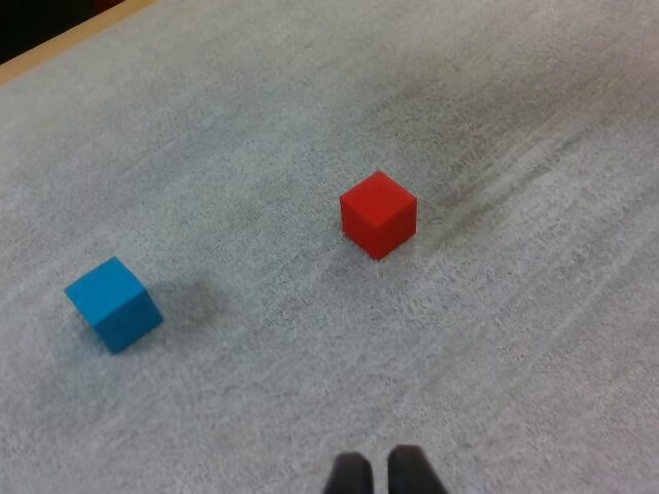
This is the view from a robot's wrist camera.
the red cube @ (379, 214) distance from lens (meters)	0.420
the red cube @ (379, 214) physical width (meters)	0.055
Euclidean the blue cube @ (113, 303)–the red cube @ (379, 214) (meters)	0.179
